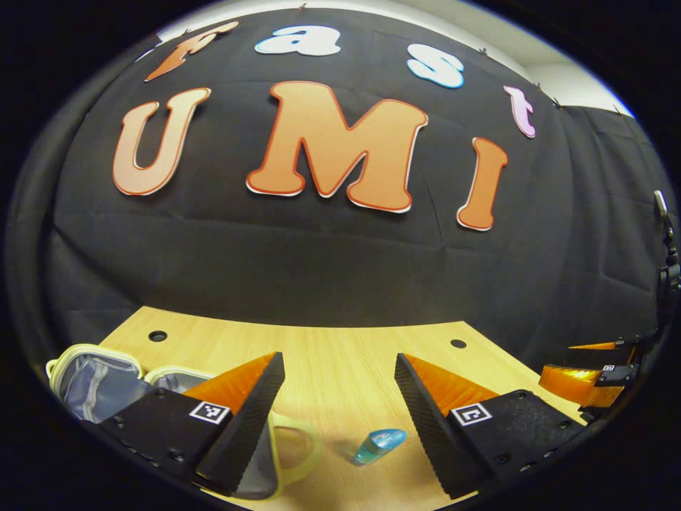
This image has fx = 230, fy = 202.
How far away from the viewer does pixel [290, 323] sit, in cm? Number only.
57.8

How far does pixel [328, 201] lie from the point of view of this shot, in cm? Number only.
47.7

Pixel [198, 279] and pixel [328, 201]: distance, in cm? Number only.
37.9

